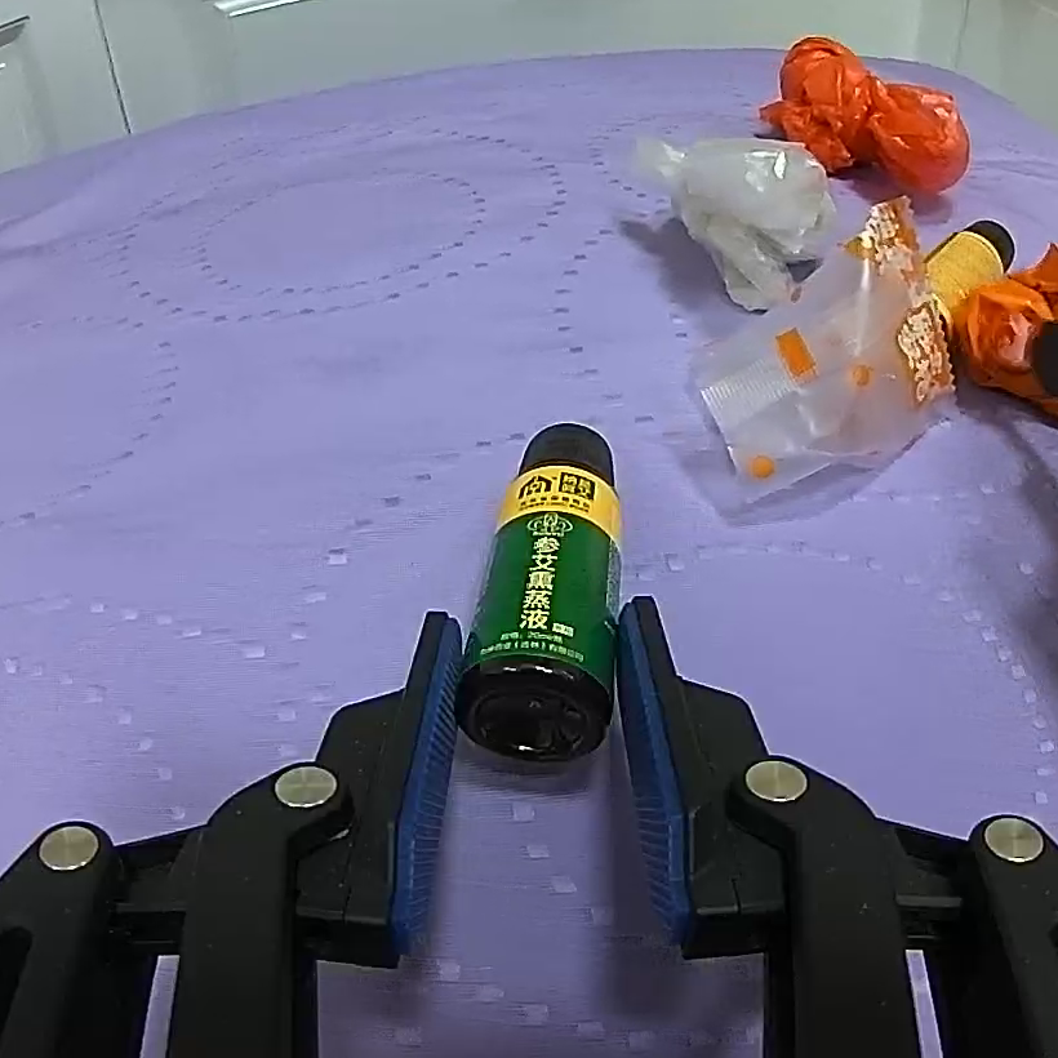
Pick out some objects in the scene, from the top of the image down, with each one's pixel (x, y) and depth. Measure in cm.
1. orange crumpled wrapper: [831, 105]; 26.2 cm
2. white plastic bag: [759, 208]; 20.2 cm
3. clear plastic wrapper: [853, 368]; 15.5 cm

